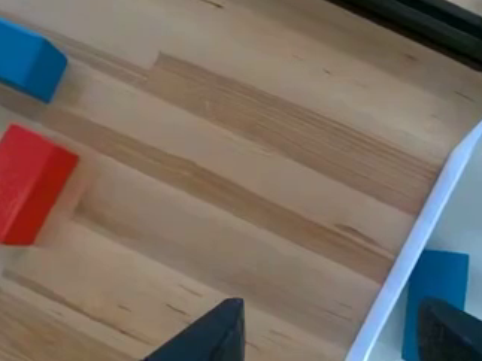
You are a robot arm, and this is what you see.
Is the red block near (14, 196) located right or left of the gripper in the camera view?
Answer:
left
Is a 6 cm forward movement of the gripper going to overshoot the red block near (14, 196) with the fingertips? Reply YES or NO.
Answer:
NO
